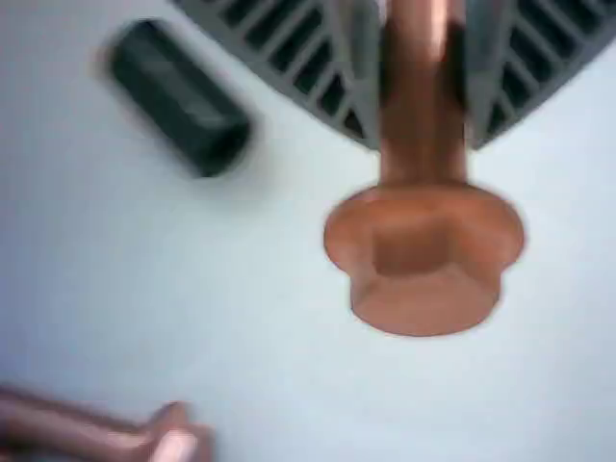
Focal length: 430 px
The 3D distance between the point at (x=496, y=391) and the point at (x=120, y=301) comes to twenty-one centimetres.
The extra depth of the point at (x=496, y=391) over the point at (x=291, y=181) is four centimetres.
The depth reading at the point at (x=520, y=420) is twenty-five centimetres.
